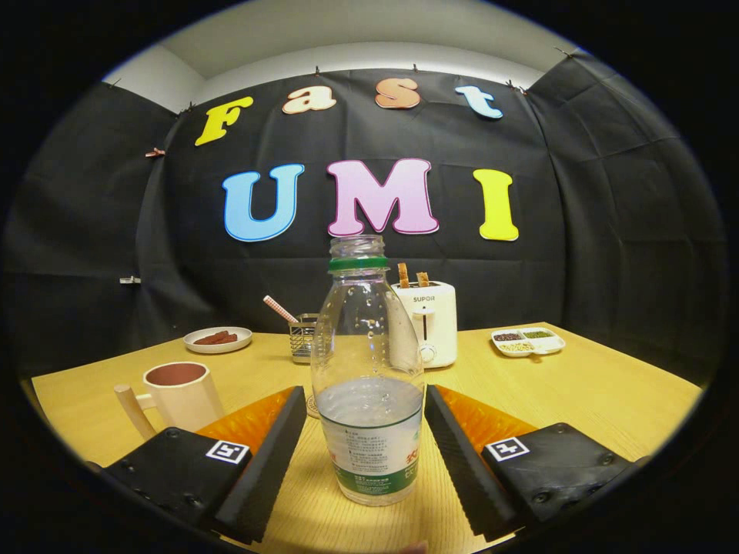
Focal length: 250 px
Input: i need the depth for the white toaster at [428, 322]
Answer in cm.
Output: about 39.4 cm
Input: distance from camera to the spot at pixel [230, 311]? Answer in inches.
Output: about 32.1 in
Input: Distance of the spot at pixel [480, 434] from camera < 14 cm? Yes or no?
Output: yes
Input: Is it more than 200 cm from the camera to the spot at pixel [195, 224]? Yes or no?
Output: no
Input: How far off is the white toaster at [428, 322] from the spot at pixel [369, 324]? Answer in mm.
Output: about 295 mm
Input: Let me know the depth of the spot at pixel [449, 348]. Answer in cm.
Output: about 40.1 cm
